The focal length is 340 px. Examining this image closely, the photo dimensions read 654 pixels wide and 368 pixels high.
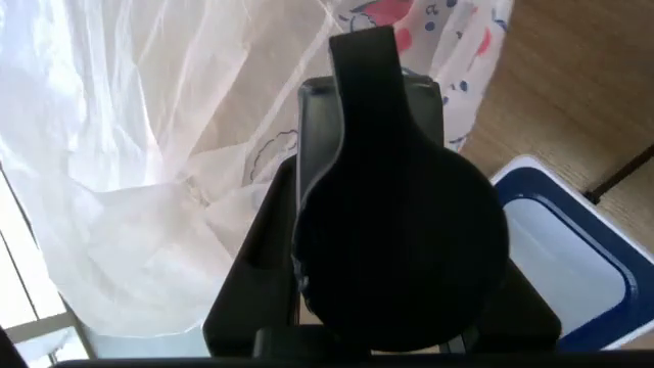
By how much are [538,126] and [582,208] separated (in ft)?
0.285

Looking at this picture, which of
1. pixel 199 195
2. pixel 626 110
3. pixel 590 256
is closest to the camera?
pixel 590 256

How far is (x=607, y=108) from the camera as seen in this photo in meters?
0.201

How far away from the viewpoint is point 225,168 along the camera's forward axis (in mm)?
306

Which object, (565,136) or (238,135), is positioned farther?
(238,135)

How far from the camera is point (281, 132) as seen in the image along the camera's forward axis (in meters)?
0.291

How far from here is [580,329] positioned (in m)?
0.149

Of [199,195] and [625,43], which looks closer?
[625,43]

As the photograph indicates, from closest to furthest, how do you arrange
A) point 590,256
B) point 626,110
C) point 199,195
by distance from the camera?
point 590,256 → point 626,110 → point 199,195

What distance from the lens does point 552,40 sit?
21.7cm

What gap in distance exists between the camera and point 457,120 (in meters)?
0.152

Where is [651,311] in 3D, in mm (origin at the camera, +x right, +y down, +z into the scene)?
(135, 54, 136)

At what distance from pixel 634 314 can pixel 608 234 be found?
0.034m

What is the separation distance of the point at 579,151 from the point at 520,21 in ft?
0.315

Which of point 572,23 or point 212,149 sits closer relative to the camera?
point 572,23

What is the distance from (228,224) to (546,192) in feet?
0.774

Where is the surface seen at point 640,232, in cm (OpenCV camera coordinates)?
(18.1, 3.0, 19.0)

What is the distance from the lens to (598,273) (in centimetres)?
14.5

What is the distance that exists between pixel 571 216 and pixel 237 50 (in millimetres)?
272

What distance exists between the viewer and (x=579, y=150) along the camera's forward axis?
0.205 meters

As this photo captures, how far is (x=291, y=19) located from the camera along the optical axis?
28.0 cm

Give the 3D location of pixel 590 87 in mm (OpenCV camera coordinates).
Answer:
(165, -59, 206)

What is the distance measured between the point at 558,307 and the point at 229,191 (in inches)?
9.81
